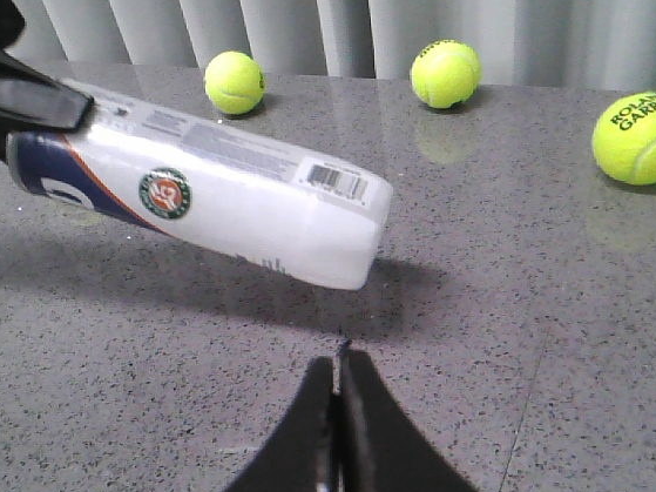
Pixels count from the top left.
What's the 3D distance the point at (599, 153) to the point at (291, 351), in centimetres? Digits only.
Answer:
27.8
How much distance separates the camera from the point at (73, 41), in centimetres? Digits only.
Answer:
92.9
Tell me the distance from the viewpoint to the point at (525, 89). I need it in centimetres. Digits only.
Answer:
60.8
